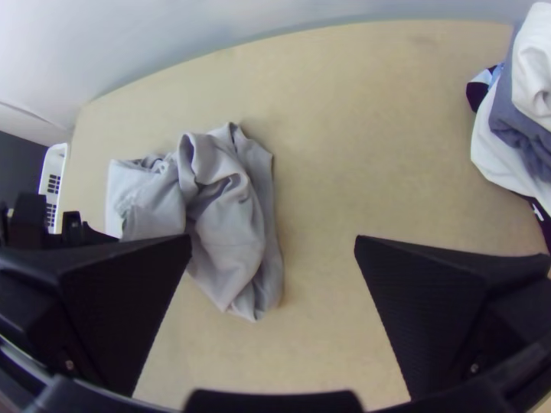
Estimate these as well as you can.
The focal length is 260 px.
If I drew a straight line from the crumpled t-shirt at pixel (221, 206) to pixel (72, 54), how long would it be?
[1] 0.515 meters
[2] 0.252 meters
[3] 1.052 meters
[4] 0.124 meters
[1]
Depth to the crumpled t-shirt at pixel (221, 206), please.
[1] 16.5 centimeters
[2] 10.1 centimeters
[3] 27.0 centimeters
[3]
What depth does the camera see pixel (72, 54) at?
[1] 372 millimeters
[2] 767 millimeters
[1]
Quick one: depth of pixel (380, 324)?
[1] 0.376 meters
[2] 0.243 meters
[2]
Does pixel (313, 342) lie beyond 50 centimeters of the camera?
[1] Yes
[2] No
[2]
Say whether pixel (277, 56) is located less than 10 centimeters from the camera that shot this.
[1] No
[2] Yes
[1]
